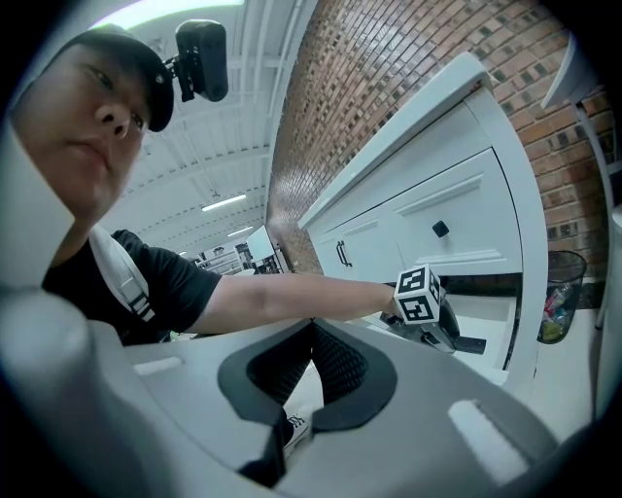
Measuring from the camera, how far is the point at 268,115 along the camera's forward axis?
78.46 inches

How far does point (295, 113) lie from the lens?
4.812 feet

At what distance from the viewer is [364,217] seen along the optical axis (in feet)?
1.54

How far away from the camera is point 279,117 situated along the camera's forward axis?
185.6cm

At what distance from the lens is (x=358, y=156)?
0.35m

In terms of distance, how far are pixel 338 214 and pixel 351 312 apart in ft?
1.42

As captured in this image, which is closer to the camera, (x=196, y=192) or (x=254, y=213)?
(x=196, y=192)

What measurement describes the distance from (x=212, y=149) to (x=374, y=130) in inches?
126.02

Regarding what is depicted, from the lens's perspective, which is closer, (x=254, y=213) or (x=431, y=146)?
(x=431, y=146)

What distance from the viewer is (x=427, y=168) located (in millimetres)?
241

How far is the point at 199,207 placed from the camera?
372.7cm

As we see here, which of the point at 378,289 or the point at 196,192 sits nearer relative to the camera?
the point at 378,289

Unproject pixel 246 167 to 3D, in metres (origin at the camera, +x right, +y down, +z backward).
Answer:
(-1.624, -1.969, -3.172)

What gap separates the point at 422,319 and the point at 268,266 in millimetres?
4629

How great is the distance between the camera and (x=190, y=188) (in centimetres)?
295.4

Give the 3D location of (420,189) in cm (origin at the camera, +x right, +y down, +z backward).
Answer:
(23.8, -13.0, -27.0)

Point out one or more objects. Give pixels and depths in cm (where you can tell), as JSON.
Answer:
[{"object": "cabinet", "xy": [436, 195], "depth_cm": 24.2}, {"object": "remote control", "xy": [473, 344]}]

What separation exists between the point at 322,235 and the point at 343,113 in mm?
1009
